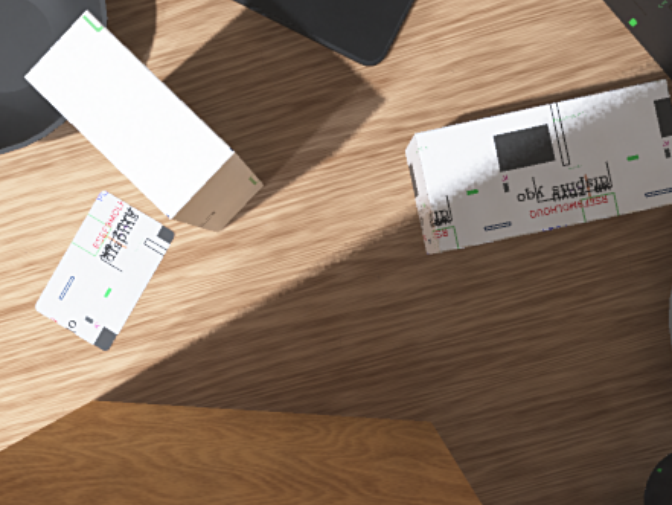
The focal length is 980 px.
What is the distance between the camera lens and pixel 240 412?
1.927 ft

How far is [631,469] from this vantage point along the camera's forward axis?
59.9 cm

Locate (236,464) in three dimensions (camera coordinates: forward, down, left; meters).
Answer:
(0.436, 0.095, 0.044)

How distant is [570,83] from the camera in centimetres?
60.2

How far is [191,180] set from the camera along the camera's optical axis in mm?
426

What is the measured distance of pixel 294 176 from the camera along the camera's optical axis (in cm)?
60.1

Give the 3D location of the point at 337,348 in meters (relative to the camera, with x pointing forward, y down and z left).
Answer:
(0.600, 0.059, -0.001)

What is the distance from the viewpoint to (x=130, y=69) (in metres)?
0.426

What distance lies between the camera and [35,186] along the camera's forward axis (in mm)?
601

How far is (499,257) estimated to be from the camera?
1.970ft

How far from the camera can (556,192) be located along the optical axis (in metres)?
0.523

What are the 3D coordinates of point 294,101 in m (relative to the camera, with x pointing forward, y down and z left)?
(0.602, -0.093, 0.026)
